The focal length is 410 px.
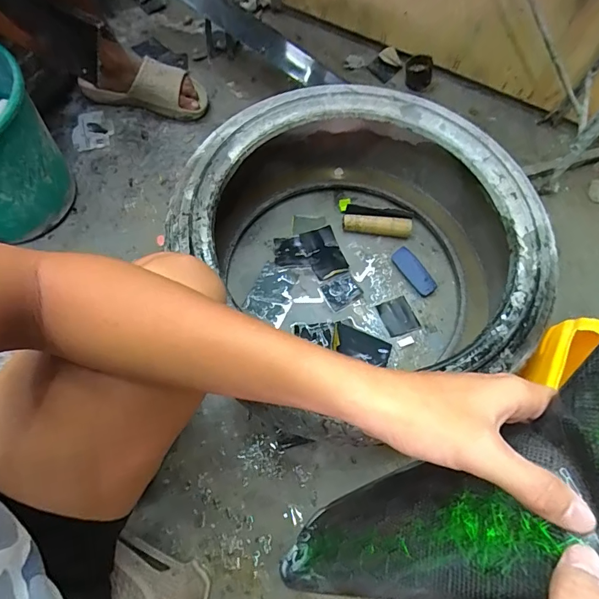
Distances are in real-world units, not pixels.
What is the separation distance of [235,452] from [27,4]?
2.489 feet

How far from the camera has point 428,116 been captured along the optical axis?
0.70 metres

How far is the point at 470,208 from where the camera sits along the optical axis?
83.6 cm

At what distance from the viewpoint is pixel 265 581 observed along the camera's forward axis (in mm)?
622

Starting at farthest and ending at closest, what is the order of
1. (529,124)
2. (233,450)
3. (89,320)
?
(529,124) → (233,450) → (89,320)

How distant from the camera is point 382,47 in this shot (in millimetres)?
1109

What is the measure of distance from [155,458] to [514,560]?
28.1 cm

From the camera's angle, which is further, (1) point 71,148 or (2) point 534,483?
(1) point 71,148

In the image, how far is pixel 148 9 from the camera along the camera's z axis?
1.18m

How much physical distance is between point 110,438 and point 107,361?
0.10 metres

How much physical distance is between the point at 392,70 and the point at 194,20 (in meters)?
0.55

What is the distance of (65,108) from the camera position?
3.139 feet

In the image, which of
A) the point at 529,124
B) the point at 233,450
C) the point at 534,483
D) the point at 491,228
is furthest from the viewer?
the point at 529,124

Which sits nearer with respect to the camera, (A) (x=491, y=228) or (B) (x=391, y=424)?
(B) (x=391, y=424)

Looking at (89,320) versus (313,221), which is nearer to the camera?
(89,320)

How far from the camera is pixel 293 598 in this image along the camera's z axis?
613 millimetres

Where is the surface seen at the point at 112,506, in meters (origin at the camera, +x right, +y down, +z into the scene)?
(-0.164, 0.181, 0.359)

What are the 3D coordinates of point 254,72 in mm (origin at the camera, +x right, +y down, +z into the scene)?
(-113, -563, 1017)

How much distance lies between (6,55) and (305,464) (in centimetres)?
82.1

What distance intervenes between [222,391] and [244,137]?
518mm

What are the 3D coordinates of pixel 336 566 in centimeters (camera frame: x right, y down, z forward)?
(2.7, 19.4, 29.8)

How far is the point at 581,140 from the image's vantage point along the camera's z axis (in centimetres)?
79.7

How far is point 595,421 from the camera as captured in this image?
0.21m
